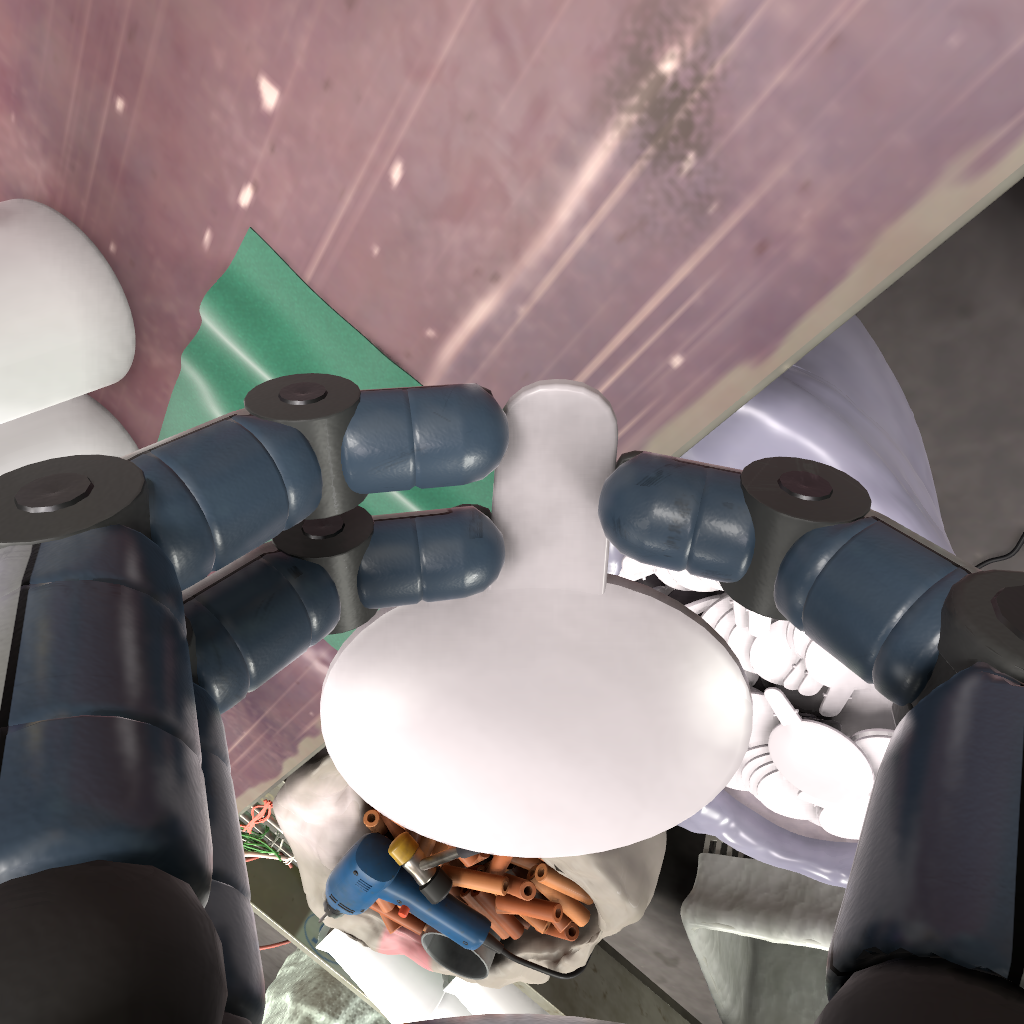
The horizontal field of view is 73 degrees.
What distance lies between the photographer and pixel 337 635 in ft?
1.88

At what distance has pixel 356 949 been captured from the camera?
129.8 cm

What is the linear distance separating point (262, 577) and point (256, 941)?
0.05 m

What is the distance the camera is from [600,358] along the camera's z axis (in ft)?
1.19

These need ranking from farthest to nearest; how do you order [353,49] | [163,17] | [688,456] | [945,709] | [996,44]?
[688,456]
[163,17]
[353,49]
[996,44]
[945,709]

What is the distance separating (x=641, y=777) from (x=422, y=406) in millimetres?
108

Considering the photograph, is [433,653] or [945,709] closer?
[945,709]

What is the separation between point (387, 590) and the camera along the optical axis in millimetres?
110

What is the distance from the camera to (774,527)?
96 mm

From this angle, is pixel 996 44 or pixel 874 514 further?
pixel 996 44

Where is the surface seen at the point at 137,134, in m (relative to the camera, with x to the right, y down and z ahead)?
(-0.217, -0.219, 0.398)

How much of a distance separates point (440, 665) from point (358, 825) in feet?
2.79

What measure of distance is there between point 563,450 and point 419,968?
1518 mm

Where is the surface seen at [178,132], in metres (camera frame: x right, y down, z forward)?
(-0.188, -0.214, 0.387)

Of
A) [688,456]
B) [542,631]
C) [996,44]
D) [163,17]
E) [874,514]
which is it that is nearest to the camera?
[874,514]

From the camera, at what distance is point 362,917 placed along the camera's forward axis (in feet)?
3.49

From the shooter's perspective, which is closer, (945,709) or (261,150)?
(945,709)

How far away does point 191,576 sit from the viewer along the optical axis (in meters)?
0.08

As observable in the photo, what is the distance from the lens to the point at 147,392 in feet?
1.67

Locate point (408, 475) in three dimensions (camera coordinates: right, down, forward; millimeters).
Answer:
(-15, -5, 100)

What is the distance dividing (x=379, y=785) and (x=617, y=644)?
0.07m

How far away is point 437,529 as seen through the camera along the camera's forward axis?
112mm

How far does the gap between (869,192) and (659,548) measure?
0.26 m
